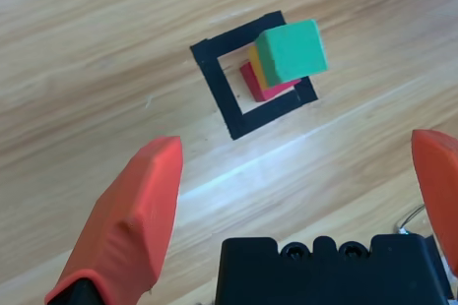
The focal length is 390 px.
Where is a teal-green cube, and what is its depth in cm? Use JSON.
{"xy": [291, 51], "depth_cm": 30.3}
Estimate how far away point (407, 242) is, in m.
0.08
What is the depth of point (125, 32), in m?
0.37
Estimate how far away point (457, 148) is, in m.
0.12
